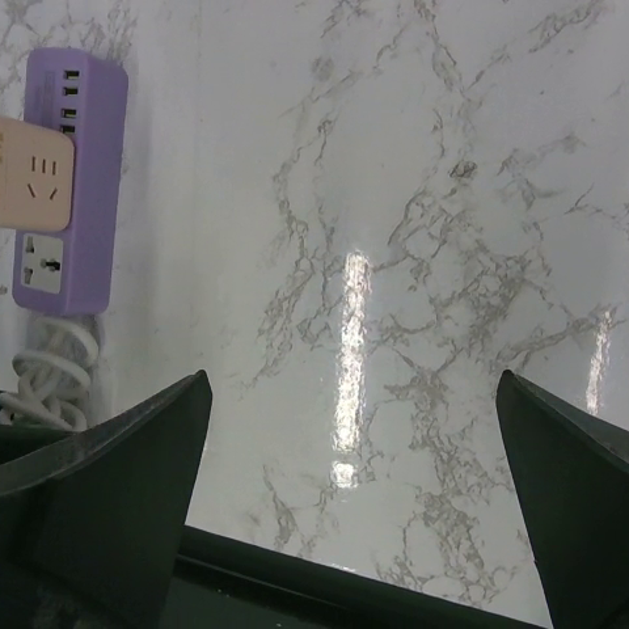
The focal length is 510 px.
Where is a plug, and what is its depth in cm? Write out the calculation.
Pixel: (7, 164)
Edge pixels: (1, 227), (9, 118)
Apparent size = sqrt((9 - 1)^2 + (227 - 118)^2) = 109 px
True size: about 5.5 cm
Distance from the camera = focal length * true size / apparent size = 510 * 5.5 / 109 = 25.7 cm
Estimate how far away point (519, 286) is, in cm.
24.9
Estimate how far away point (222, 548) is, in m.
0.327
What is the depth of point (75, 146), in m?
0.297
